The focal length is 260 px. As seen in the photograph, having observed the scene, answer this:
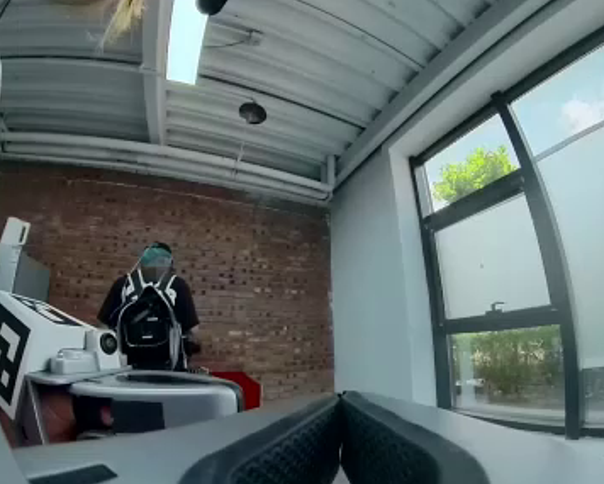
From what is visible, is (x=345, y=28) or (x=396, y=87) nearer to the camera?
(x=345, y=28)

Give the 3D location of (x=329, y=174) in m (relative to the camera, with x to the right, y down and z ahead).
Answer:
(0.300, -0.763, 2.831)

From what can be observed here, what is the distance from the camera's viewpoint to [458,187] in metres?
1.835

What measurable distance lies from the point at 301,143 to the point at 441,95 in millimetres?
1491

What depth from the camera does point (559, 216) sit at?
1.068m

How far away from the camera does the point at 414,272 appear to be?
6.106ft

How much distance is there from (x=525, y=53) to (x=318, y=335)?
119.38 inches

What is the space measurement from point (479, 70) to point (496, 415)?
2.379 m

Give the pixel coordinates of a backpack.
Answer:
(150, 316)

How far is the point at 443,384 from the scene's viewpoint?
5.183ft

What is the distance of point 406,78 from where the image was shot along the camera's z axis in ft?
6.175

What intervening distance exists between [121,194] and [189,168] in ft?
2.400

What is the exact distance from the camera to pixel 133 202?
236.0 centimetres

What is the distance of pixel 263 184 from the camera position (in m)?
2.657

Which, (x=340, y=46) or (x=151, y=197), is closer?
(x=340, y=46)

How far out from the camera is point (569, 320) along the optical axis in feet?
2.850

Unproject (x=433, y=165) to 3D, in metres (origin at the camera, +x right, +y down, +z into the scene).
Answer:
(1.188, -0.732, 2.137)

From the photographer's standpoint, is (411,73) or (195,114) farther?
(195,114)
